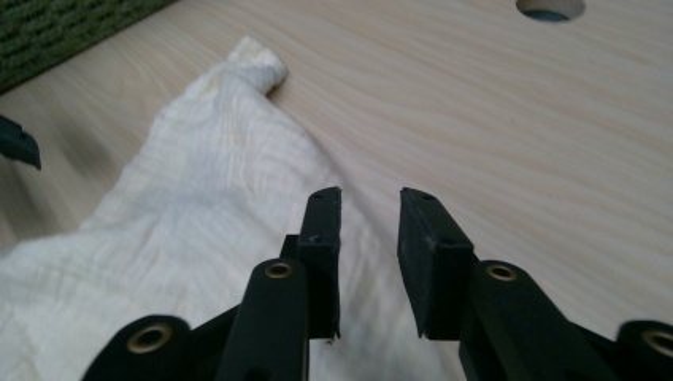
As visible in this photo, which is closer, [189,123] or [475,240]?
[475,240]

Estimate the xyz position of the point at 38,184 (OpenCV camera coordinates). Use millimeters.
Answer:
(-197, -4, 227)

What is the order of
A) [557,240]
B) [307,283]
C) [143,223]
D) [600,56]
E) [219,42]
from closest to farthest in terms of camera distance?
[307,283] → [557,240] → [143,223] → [600,56] → [219,42]

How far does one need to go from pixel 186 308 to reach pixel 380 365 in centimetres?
9.8

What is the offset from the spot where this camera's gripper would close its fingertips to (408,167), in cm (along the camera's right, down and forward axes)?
(3.3, -2.2, 8.5)

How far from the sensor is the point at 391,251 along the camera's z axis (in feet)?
0.556

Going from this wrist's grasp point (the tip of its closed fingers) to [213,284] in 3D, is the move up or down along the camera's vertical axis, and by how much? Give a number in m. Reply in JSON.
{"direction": "down", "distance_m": 0.039}

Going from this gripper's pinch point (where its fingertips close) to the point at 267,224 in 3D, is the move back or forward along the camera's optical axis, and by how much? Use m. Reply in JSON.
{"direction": "forward", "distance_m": 0.076}

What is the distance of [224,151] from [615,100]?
0.786ft

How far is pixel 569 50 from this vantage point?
230 millimetres

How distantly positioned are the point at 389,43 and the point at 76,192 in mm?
237

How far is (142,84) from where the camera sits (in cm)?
26.8

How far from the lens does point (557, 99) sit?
20.9cm

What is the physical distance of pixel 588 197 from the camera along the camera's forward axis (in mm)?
174

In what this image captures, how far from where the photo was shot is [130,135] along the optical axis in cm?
24.0

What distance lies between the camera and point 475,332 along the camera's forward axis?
69mm

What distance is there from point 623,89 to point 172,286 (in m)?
0.283

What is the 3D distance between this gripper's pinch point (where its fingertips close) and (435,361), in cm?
7.9

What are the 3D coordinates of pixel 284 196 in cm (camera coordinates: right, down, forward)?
(-2.9, 0.3, 19.6)

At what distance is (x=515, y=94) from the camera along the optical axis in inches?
8.48

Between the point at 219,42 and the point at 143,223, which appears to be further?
the point at 219,42

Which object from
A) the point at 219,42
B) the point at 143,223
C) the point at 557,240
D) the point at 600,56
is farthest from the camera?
the point at 219,42

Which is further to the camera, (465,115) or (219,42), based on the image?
(219,42)

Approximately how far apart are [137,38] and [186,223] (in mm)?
208

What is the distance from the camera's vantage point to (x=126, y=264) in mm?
188

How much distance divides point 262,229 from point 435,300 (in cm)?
12.8

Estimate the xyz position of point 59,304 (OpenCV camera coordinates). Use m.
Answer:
(-0.146, 0.060, 0.181)
